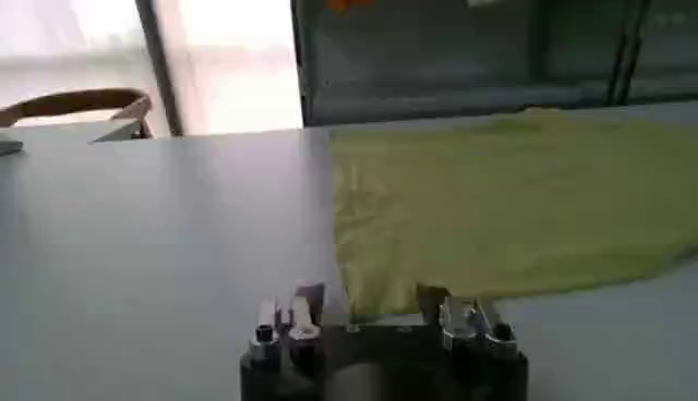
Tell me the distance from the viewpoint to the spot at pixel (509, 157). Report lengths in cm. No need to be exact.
Approx. 46 cm

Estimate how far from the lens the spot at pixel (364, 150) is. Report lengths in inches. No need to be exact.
Approx. 20 in

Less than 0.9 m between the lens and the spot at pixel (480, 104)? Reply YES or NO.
NO

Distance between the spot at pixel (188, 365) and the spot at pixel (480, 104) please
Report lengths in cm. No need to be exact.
Approx. 119 cm

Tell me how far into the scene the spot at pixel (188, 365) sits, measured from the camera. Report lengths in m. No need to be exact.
Approx. 0.20 m

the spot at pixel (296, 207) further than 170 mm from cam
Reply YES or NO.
YES

